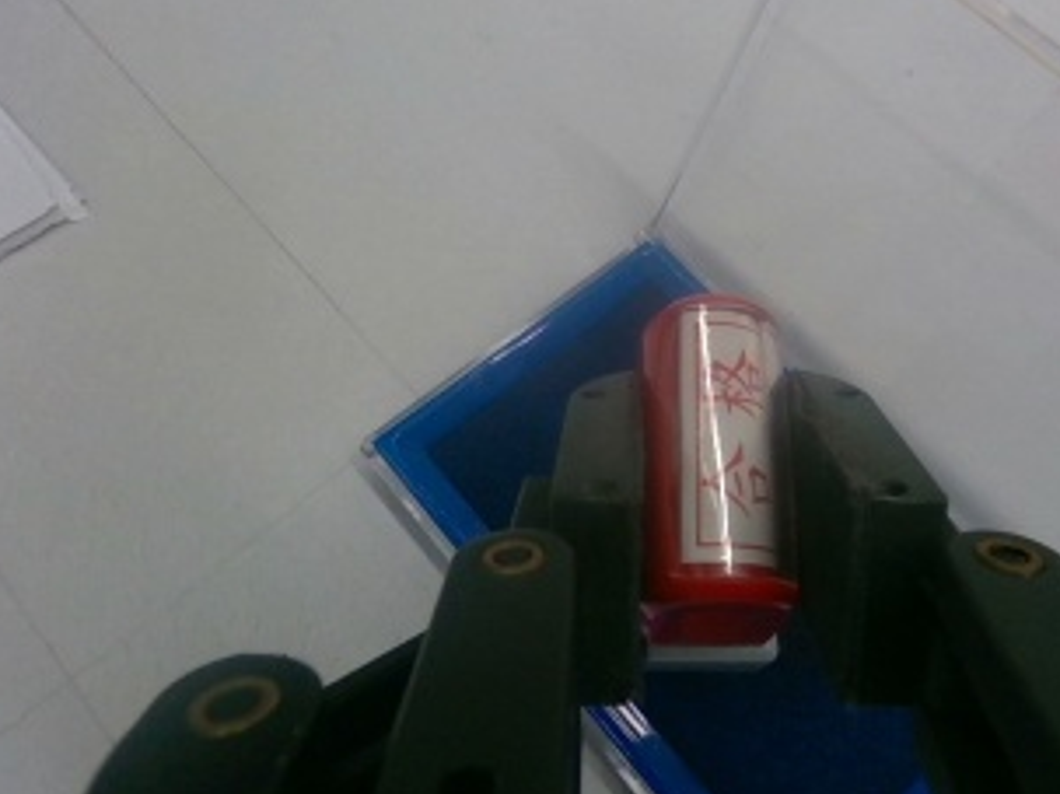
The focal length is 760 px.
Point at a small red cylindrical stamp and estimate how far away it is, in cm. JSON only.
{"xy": [715, 585], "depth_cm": 9.0}
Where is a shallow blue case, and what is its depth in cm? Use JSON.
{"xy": [732, 739], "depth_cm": 14.9}
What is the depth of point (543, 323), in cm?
17.7
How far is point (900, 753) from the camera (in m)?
0.150
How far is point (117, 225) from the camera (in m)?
0.198
